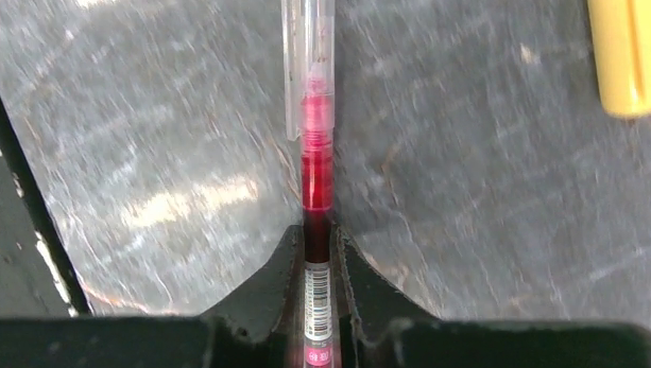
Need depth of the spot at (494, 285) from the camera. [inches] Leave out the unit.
6.3

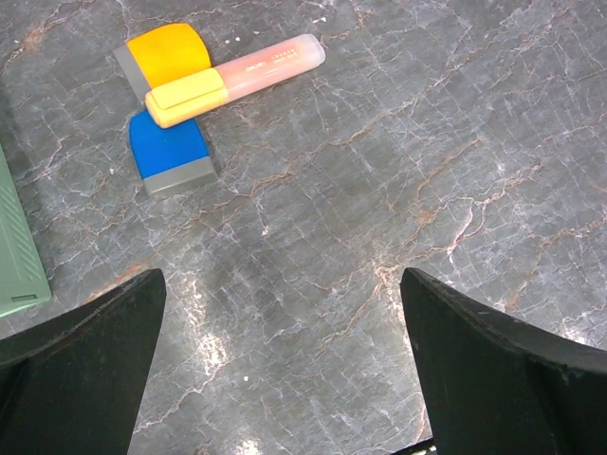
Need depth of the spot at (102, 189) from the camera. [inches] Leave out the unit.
10.2

